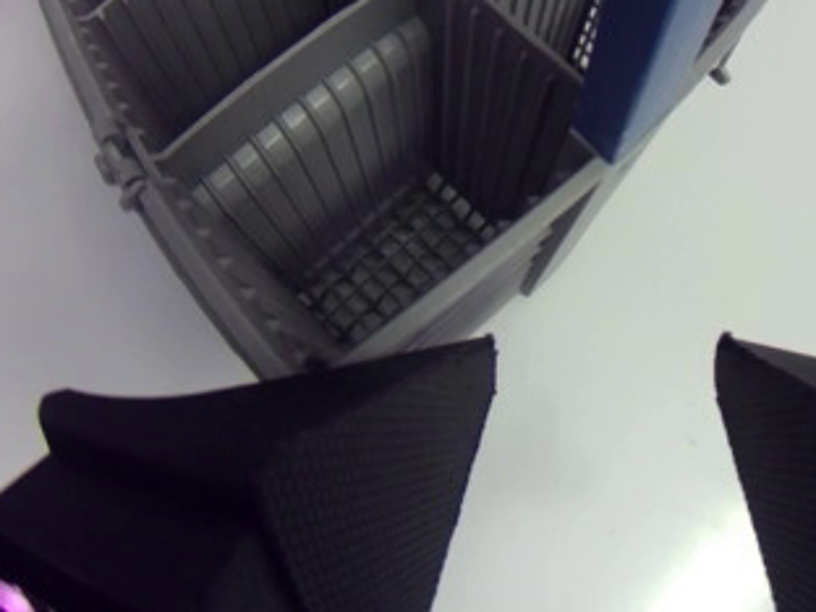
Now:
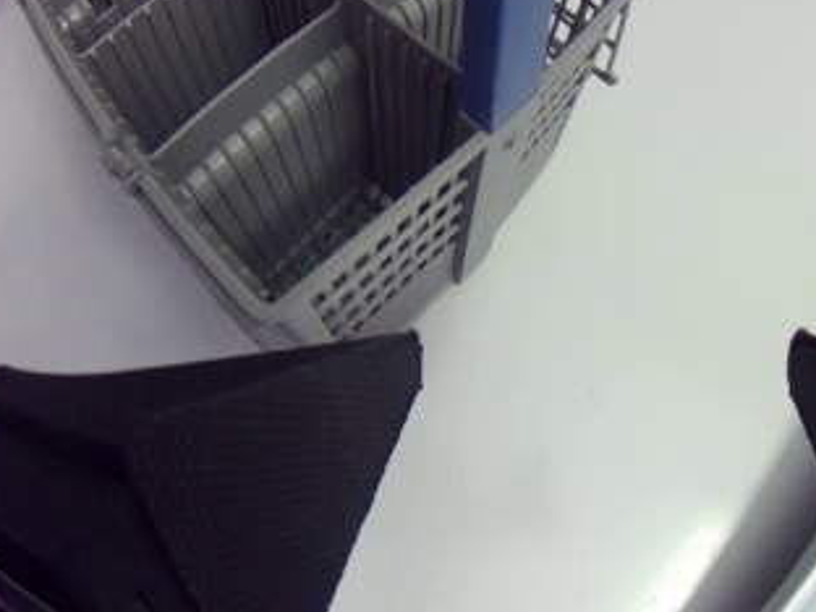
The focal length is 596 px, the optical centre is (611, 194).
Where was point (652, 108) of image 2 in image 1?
[750, 116]
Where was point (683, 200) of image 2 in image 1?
[791, 223]
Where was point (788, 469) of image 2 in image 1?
out of view
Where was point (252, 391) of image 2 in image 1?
on the gripper
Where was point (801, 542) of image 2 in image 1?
out of view
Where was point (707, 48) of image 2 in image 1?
out of view
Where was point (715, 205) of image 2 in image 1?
out of view
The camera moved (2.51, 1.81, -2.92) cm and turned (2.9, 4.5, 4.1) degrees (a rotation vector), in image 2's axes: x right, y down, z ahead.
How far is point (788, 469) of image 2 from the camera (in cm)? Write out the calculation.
Match in image 1: out of view, so can't triangulate
Estimated depth ≈ 23.9 cm
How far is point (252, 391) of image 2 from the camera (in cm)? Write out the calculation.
Match in image 1: it moves with the camera, so can't triangulate
Estimated depth ≈ 5.2 cm
